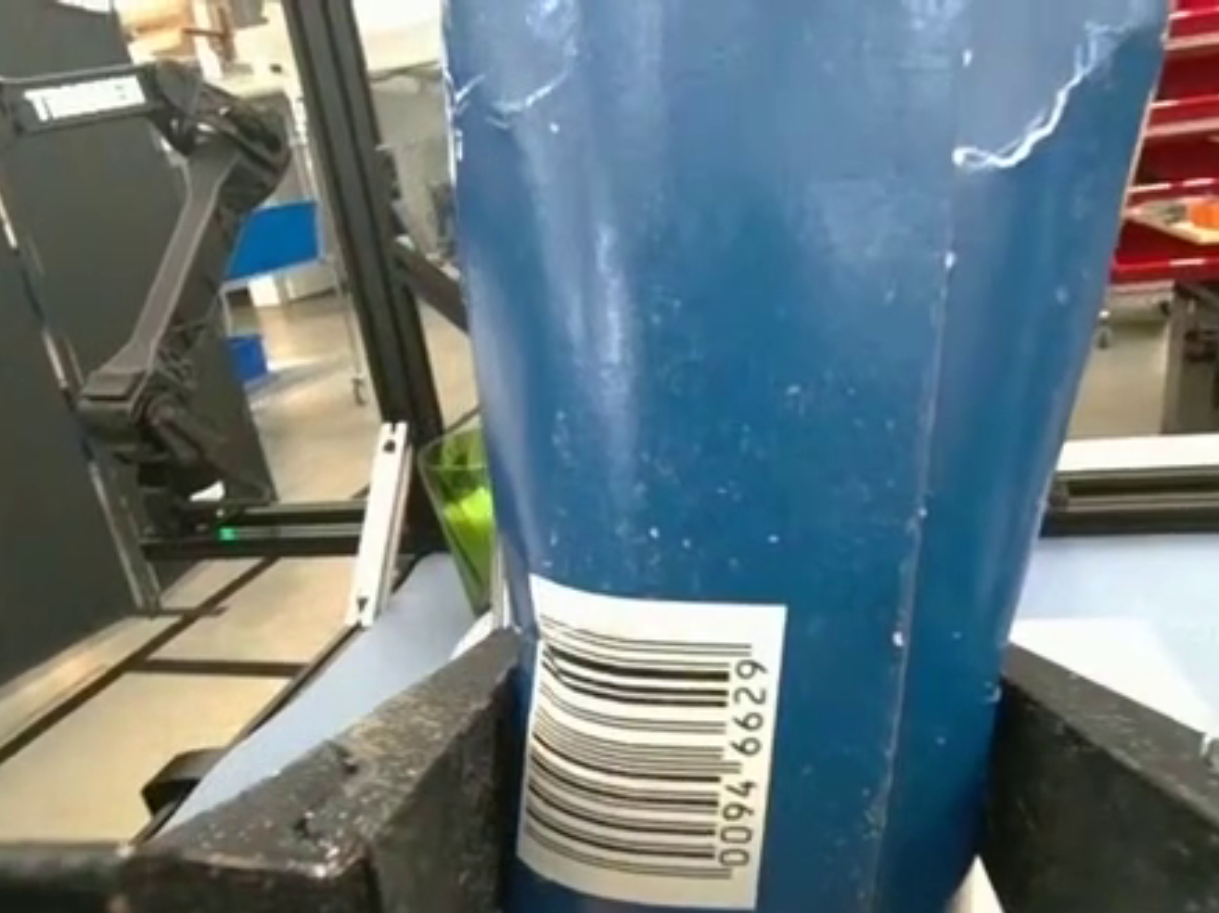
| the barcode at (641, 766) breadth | 2 centimeters |
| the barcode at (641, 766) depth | 8 centimeters |
